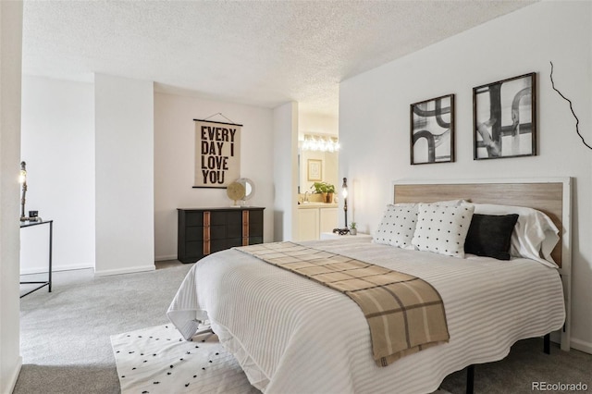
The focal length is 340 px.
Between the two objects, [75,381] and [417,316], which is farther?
[75,381]

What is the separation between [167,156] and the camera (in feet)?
17.2

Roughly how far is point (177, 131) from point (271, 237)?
7.88 feet

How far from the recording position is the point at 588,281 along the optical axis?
2348 millimetres

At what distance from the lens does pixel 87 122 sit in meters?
4.74

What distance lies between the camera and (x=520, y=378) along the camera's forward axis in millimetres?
1962

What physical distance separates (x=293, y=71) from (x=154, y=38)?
1.60 meters

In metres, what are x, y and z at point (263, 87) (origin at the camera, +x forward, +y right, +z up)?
(4.84, -0.47, 1.56)

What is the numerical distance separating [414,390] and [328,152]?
18.5 feet

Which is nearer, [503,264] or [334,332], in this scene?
[334,332]

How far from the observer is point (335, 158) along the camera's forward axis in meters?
6.95

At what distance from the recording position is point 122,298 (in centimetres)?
342

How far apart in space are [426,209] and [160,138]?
407 cm

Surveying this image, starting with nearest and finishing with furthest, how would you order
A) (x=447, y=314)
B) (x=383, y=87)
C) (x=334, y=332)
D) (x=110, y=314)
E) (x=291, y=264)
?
(x=334, y=332) < (x=447, y=314) < (x=291, y=264) < (x=110, y=314) < (x=383, y=87)

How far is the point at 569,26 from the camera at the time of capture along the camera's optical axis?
2.42 m

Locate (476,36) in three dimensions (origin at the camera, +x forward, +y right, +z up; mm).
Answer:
(2990, 1588, 1409)

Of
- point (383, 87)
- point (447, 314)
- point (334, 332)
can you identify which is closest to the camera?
point (334, 332)

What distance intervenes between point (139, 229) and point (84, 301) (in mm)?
1348

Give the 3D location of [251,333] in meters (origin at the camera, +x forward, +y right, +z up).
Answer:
(1.67, -0.22, -0.67)

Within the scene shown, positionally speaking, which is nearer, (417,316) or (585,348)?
(417,316)

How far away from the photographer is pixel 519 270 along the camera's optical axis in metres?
2.13

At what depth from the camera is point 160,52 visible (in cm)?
359

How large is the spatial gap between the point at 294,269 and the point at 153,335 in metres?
1.34
